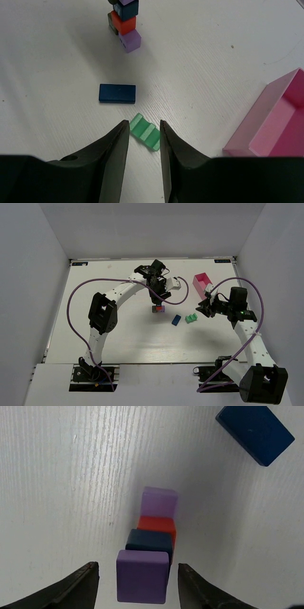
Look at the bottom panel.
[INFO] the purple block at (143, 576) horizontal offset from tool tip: right by 4 millimeters
